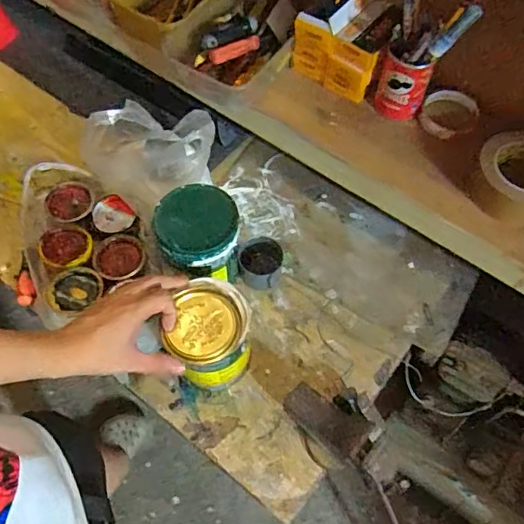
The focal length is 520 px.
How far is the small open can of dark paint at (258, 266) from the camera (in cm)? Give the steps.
Edges: (260, 236), (260, 290)
Actual span ≈ 8.0 cm
Span in the image = 290 − 236 = 54 px
Distance = focal length × actual span / span in the image = 520 × 8.0 / 54 = 77.0 cm
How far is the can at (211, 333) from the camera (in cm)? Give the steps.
Edges: (206, 277), (206, 390)
Actual span ≈ 14.4 cm
Span in the image = 390 − 277 = 113 px
Distance = focal length × actual span / span in the image = 520 × 14.4 / 113 = 66.3 cm
